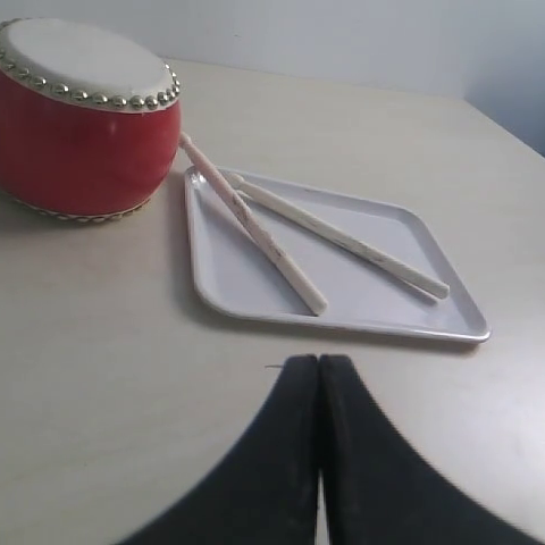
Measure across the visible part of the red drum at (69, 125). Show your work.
Real size ≈ 14.2 cm
Edge pixels: (38, 210), (104, 31)
Size in pixels = sqrt((104 - 38)^2 + (210 - 31)^2) = 191 px
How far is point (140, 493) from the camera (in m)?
0.271
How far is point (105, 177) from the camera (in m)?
0.379
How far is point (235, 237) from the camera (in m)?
0.461
